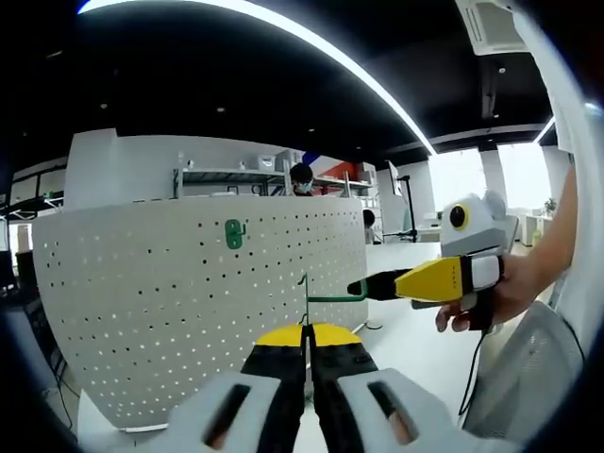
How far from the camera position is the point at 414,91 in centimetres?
228.1

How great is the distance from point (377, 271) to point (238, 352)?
972 millimetres

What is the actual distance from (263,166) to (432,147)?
165.64 inches

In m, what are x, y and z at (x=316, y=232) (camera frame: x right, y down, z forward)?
(0.025, 0.004, 0.411)

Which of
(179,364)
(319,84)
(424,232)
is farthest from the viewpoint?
(424,232)

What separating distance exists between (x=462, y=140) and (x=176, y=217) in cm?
608.9

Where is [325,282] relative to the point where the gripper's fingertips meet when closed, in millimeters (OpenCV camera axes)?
(47, 62, 297)

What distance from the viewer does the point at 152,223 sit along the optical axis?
205 millimetres

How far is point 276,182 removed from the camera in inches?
125.54

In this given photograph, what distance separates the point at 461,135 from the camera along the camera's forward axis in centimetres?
340.7

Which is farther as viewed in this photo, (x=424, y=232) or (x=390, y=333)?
(x=424, y=232)

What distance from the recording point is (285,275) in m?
0.351

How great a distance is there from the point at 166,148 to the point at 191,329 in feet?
9.400

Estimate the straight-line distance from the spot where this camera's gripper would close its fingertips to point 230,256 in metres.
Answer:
0.192

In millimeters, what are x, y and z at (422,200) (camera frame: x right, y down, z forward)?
(3328, -848, 4896)

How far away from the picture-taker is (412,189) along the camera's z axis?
5081 mm

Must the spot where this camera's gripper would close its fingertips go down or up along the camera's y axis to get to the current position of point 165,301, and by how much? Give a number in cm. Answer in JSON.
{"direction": "down", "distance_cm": 4.5}

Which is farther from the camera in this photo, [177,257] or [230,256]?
[230,256]

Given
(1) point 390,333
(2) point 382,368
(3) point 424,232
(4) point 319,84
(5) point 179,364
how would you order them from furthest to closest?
1. (3) point 424,232
2. (4) point 319,84
3. (1) point 390,333
4. (2) point 382,368
5. (5) point 179,364

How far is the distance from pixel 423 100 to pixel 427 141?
1.201m

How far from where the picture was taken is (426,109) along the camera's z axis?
9.025ft

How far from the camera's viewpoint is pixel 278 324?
1.097 ft

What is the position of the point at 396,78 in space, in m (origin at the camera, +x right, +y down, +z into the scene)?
(1.351, -2.218, 2.052)

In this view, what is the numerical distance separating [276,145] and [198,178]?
5.573ft

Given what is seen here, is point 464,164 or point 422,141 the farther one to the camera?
point 464,164

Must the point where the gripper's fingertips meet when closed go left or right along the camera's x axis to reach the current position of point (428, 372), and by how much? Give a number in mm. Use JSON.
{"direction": "right", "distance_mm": 255}

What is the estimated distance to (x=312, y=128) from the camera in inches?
127.52
